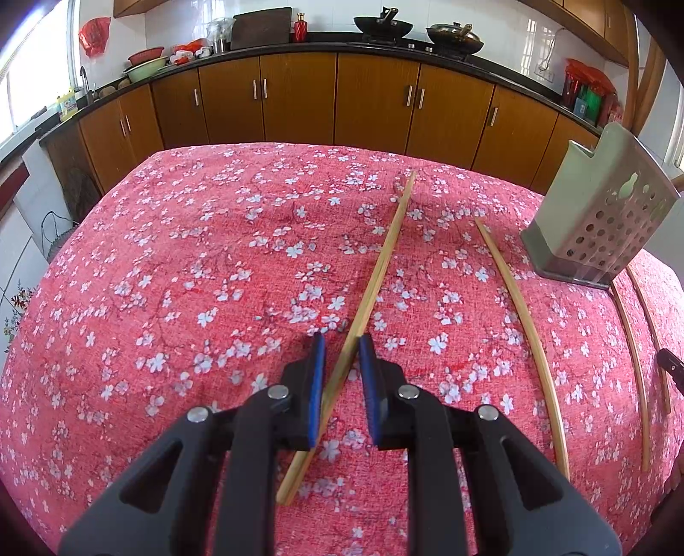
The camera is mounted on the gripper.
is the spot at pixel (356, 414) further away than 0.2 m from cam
No.
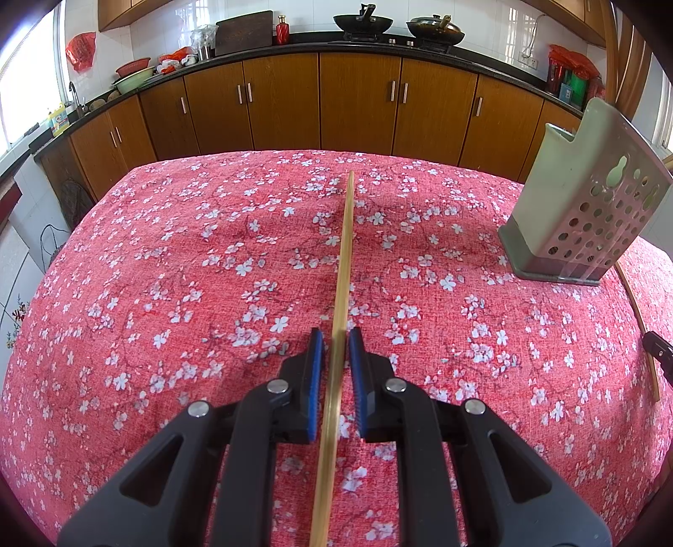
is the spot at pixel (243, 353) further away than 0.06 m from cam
Yes.
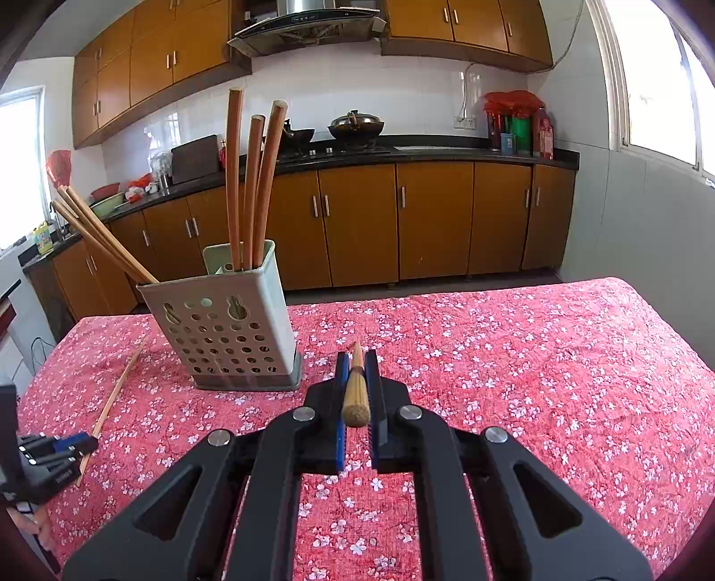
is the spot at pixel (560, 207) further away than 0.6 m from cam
Yes.
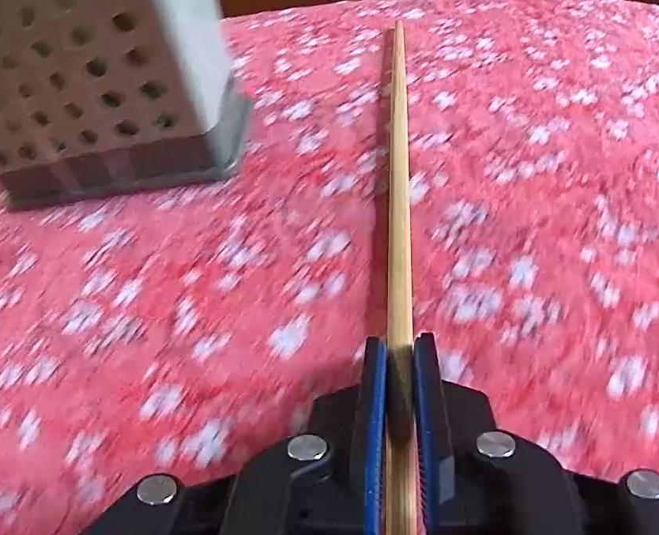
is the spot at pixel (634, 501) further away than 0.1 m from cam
No.
